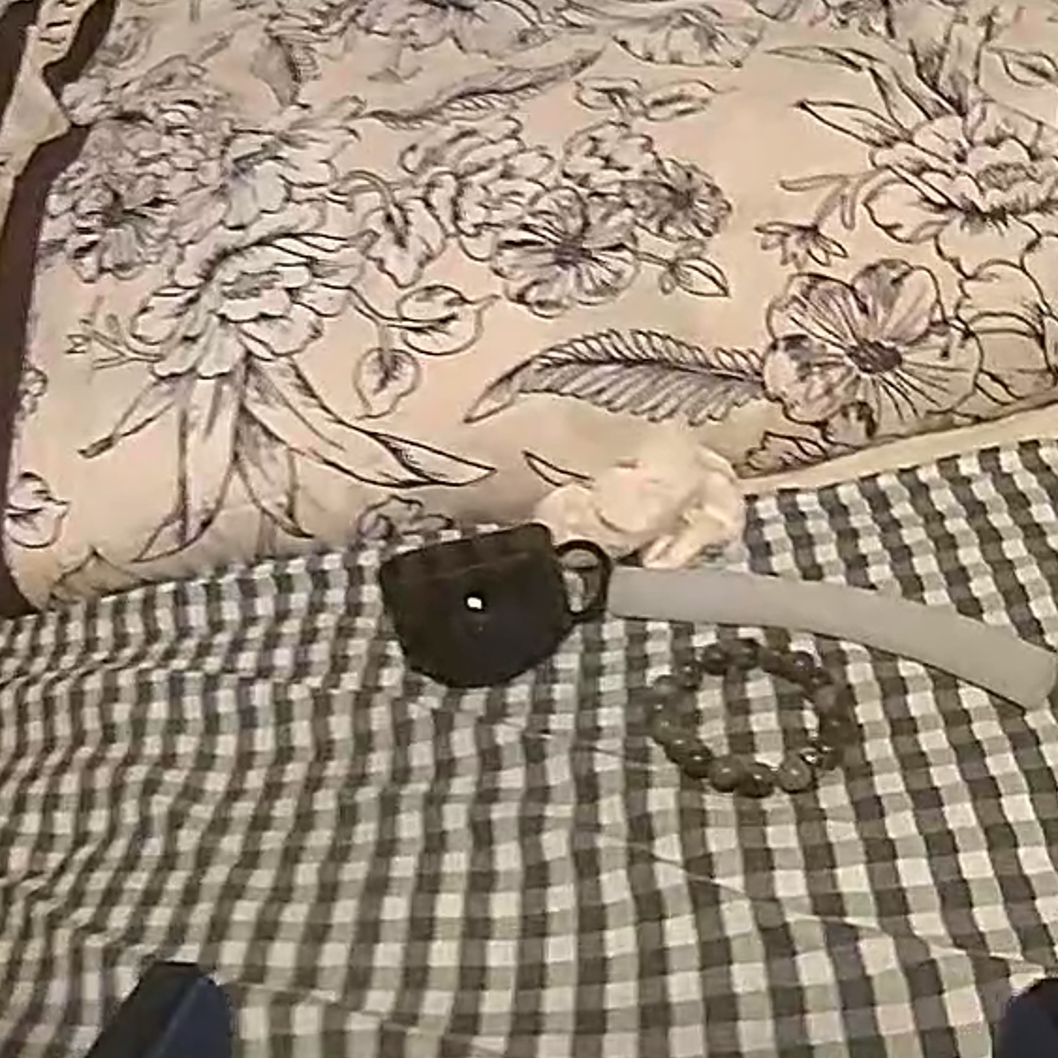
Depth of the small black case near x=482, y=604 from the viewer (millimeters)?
Somewhere near 452mm.
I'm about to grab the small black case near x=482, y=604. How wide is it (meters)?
Close to 0.060m.
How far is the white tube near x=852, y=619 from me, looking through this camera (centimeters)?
Looks like 42.7cm.
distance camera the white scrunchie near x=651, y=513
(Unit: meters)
Close to 0.477m.
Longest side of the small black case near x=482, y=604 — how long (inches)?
It's about 3.8in long.
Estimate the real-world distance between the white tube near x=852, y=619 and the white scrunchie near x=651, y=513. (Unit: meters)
Close to 0.100m.
